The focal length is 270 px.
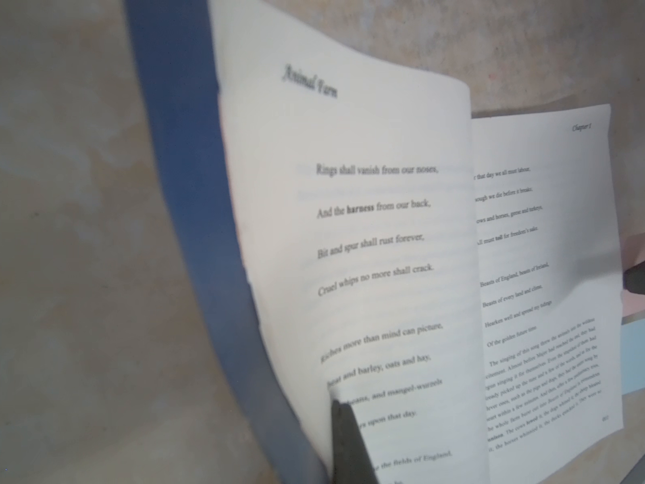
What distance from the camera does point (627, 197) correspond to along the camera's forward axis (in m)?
0.19

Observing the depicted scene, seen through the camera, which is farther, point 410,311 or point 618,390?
point 618,390

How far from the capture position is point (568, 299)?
171 millimetres

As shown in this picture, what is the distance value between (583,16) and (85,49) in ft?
0.89

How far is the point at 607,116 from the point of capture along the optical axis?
0.18 metres

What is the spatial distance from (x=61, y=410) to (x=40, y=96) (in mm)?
107

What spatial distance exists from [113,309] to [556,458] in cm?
27.2

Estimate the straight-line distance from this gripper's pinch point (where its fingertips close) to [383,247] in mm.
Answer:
61

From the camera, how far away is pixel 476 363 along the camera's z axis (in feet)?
0.48

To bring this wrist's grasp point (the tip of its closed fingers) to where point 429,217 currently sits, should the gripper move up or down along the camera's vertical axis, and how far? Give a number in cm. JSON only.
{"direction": "up", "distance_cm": 6.2}

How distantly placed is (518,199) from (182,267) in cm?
17.5

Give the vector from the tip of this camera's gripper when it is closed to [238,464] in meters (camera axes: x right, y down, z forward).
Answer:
(-0.036, 0.043, 0.025)

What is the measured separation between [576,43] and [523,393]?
0.20 metres

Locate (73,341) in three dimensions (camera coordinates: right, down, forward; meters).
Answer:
(-0.093, 0.035, 0.098)

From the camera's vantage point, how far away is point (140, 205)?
0.10 meters

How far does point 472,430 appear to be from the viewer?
0.15 metres

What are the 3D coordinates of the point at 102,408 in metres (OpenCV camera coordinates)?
(-0.086, 0.061, 0.102)

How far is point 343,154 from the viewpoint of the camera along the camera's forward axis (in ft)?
0.35

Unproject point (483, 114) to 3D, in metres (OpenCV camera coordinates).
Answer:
(0.086, -0.064, 0.149)

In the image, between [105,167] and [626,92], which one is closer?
[105,167]

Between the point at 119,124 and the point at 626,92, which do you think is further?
the point at 626,92

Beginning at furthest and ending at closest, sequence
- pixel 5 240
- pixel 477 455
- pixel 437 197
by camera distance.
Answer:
pixel 477 455
pixel 437 197
pixel 5 240

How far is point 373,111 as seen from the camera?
0.394 feet

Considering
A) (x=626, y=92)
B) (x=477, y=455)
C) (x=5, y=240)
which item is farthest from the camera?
(x=626, y=92)

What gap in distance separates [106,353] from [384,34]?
17.6 cm

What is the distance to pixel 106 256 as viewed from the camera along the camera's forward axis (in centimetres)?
10.0

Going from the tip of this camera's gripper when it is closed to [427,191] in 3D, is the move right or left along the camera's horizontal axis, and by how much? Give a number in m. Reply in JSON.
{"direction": "right", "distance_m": 0.051}
